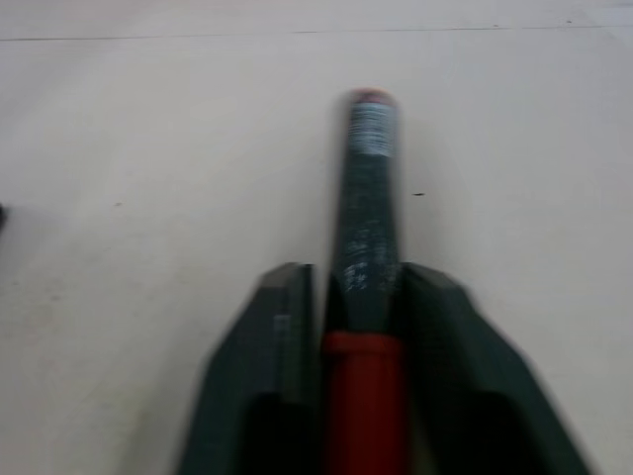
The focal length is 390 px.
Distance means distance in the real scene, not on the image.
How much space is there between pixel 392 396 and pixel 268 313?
0.090ft

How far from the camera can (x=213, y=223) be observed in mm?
120

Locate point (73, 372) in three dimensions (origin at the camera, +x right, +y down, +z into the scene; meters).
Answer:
(-0.056, 0.032, 0.090)

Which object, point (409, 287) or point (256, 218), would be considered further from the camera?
point (256, 218)

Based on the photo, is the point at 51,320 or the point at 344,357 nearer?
the point at 344,357

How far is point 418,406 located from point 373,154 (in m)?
0.067

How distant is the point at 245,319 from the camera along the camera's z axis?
7.0 centimetres

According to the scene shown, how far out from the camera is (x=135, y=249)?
11.5 centimetres

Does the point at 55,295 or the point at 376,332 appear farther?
the point at 55,295

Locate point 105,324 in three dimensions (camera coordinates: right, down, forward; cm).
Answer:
(-5.2, 2.2, 9.8)

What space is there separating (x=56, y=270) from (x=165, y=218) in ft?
0.109

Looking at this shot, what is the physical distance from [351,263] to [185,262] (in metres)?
0.049

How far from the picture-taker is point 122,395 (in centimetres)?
8.6

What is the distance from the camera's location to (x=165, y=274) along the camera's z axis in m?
0.108

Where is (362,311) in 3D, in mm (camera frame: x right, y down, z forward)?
(10, 15, 81)

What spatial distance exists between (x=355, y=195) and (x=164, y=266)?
0.186 feet

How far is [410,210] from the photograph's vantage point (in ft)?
0.399

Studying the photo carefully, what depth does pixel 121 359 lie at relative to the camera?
0.301 feet

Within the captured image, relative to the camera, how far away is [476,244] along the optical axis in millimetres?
111

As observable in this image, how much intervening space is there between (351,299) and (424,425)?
2.7 centimetres

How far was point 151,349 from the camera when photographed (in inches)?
3.66
